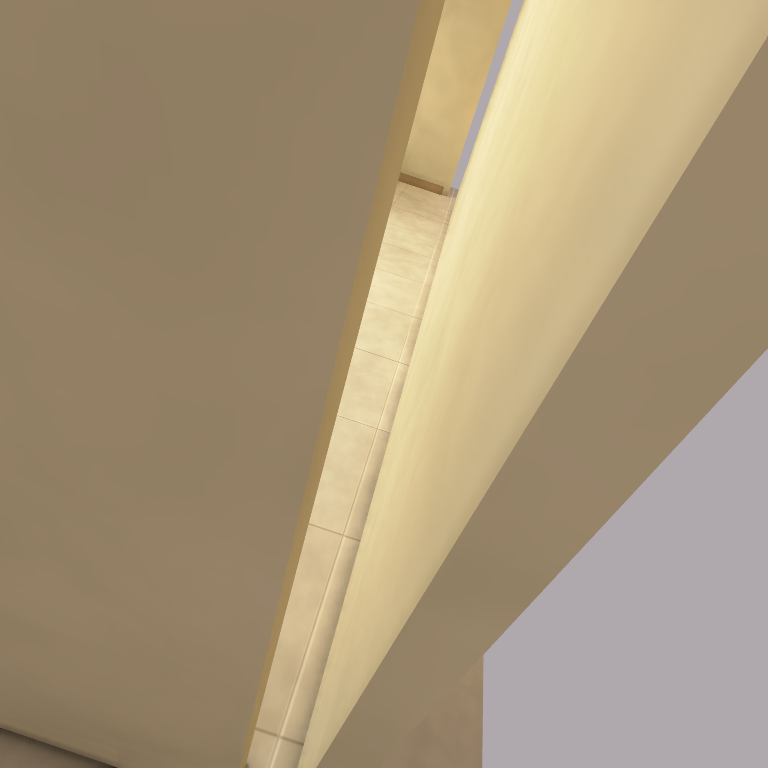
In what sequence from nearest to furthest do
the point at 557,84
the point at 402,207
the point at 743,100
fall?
the point at 743,100 → the point at 557,84 → the point at 402,207

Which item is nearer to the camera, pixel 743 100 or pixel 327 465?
pixel 743 100

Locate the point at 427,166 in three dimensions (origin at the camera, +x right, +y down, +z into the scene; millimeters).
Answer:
(427, -2136, 4394)

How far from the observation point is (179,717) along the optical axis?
1.745 feet

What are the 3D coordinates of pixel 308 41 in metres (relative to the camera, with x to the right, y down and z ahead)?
(-0.023, -0.103, 0.135)

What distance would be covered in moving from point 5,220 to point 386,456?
1172mm

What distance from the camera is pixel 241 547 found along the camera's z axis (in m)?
0.30

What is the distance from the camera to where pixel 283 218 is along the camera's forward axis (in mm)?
167

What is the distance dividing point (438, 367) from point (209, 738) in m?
0.56

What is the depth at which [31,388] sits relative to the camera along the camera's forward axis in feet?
0.82

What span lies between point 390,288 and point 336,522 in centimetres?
156.2

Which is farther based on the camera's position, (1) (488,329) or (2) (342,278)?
(1) (488,329)

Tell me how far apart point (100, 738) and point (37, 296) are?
2.516ft

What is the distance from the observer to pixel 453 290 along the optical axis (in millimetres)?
876

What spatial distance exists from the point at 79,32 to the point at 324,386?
0.491ft

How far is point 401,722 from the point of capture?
41.2cm

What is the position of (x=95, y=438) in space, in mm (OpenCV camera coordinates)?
(-170, 32, 263)

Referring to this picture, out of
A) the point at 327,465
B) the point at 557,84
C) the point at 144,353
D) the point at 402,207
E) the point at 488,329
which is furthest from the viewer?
the point at 402,207

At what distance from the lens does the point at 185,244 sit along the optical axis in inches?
7.13

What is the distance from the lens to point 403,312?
2.30 m

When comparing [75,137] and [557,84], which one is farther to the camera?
[557,84]

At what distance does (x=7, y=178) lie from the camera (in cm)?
18.0

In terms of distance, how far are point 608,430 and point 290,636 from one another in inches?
39.03
